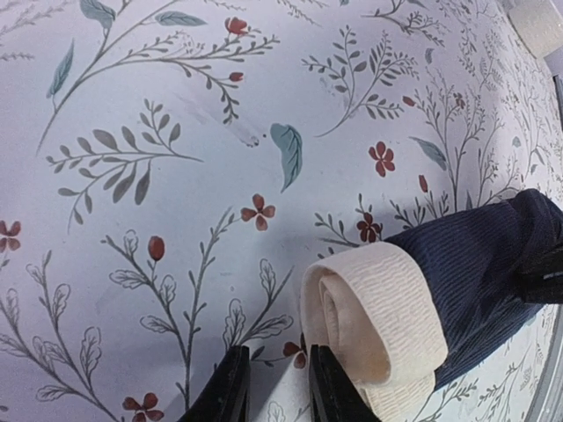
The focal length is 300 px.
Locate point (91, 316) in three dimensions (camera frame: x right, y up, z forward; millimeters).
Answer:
(-61, -36, 81)

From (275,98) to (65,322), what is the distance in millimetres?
117

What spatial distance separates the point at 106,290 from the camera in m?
0.084

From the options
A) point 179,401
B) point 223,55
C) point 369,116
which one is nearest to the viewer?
point 179,401

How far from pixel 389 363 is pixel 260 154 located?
0.086 meters

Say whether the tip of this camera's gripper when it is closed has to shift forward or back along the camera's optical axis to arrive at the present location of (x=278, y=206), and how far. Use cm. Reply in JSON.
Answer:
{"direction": "forward", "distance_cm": 1.9}

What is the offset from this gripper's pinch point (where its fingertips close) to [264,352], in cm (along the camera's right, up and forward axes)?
(-0.6, -0.1, 0.6)

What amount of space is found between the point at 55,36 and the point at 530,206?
0.274 m

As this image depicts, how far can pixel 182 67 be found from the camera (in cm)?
10.8

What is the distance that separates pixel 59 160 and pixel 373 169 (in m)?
0.130

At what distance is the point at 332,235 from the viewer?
0.119 meters

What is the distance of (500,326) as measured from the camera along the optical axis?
0.394 feet

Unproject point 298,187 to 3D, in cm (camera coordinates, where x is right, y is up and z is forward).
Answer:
(0.8, 0.7, 11.7)

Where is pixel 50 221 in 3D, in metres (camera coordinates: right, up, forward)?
(-0.077, -0.005, 0.081)

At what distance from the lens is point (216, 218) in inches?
4.05

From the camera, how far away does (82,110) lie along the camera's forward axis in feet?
0.298

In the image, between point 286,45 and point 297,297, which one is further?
point 286,45

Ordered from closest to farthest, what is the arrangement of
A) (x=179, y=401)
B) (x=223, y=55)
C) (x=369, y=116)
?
(x=179, y=401)
(x=223, y=55)
(x=369, y=116)

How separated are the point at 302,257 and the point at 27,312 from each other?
0.103m

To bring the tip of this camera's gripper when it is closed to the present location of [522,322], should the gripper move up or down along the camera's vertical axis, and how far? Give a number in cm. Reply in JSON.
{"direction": "down", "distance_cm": 1.9}

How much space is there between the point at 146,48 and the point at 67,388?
0.132 meters

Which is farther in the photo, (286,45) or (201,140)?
(286,45)

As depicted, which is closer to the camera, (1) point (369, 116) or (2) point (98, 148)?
(2) point (98, 148)

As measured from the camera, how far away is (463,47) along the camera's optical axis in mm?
207

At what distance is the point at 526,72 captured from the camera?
28.5cm

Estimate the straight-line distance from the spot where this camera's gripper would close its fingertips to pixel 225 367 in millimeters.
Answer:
24

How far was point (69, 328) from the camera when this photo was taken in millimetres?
77
